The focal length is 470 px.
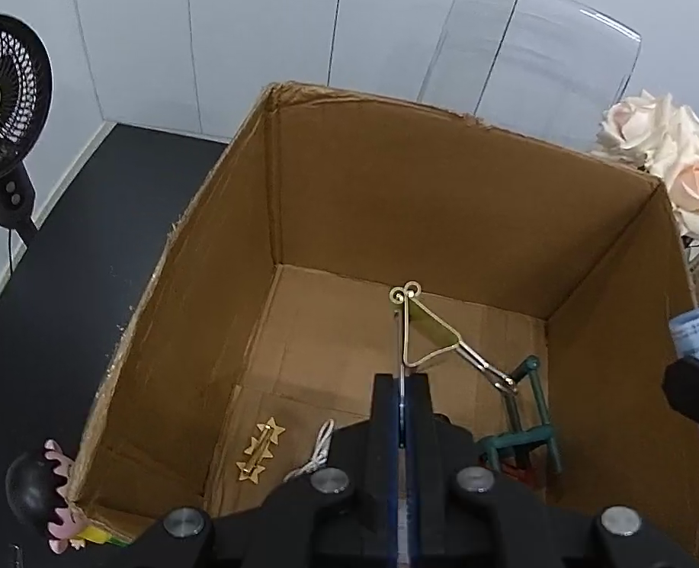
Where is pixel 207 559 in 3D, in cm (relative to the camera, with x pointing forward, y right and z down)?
(6.6, -2.5, 4.6)

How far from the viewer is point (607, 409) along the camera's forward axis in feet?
0.981

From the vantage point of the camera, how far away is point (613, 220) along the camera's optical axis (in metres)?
0.317

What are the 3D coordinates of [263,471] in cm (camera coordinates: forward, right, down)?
(35.1, -7.1, 15.0)

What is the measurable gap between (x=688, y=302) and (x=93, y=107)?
1767mm

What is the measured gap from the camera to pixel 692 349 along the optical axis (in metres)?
0.119

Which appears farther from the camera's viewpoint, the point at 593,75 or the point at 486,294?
the point at 593,75

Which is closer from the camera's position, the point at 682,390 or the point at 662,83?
the point at 682,390

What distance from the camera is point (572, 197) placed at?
0.309 meters

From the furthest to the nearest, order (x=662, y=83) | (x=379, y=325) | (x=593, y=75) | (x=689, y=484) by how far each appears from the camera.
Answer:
(x=662, y=83)
(x=593, y=75)
(x=379, y=325)
(x=689, y=484)

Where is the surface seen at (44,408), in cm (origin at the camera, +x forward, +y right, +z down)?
(37.0, -29.6, 12.0)

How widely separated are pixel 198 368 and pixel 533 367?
0.841ft

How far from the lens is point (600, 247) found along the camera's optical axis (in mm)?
343

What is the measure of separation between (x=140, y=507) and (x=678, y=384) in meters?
0.256

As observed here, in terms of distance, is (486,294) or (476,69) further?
(476,69)

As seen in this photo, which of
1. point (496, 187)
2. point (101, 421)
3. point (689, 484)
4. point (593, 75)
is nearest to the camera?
point (101, 421)

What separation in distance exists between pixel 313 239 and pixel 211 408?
172mm

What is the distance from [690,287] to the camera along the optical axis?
0.228m

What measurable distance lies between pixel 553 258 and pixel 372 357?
0.181m

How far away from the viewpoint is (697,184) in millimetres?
296

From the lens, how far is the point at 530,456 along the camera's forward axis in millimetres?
370

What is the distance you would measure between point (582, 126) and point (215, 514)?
3.644ft

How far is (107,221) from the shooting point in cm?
48.8
